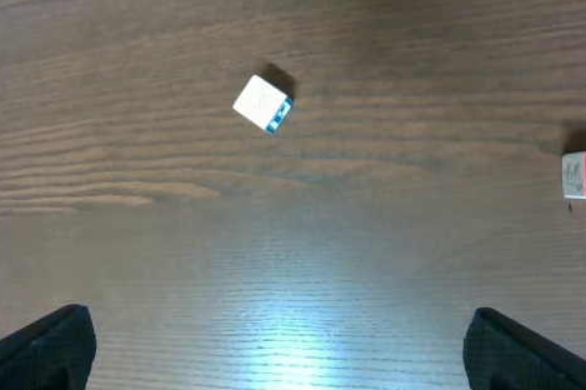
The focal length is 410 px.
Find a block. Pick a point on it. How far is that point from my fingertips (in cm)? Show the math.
Where the fingertips would meet: pixel (271, 328), depth: about 9.5 cm
Block: pixel (263, 104), depth: about 29.6 cm
Forward = object depth - fingertip depth = 29.6 - 9.5 = 20.1 cm
Right of the fingertips: about -0.8 cm
Down from the fingertips: about -9.3 cm
Total distance = sqrt(forward^2 + right^2 + down^2) = sqrt(20.1^2 + (-0.8)^2 + (-9.3)^2) = 22.2 cm
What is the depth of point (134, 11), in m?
0.352
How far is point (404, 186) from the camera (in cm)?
30.5
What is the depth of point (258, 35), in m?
0.329
